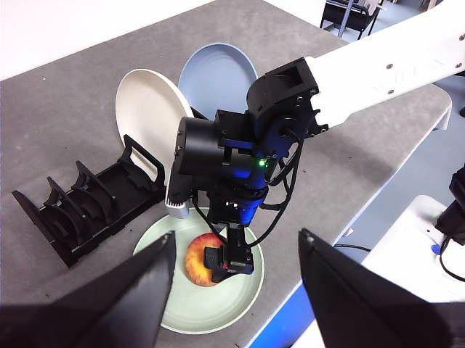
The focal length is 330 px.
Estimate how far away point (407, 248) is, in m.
0.570
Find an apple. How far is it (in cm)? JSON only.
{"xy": [197, 262], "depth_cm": 46.5}
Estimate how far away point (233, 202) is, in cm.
38.9
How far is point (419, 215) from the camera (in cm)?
61.4
